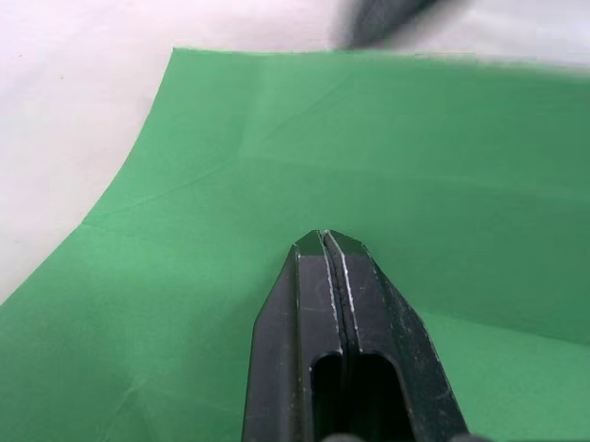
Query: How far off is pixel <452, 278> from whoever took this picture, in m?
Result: 0.095 meters.
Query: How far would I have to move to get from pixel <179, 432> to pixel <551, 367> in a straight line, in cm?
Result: approx 8.3 centimeters
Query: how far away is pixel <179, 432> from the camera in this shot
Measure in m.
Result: Somewhere near 0.076 meters.
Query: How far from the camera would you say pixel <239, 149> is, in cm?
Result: Close to 11.6 centimeters.
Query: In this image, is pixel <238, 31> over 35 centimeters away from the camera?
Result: No
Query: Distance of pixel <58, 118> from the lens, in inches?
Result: Looks like 4.9 inches.
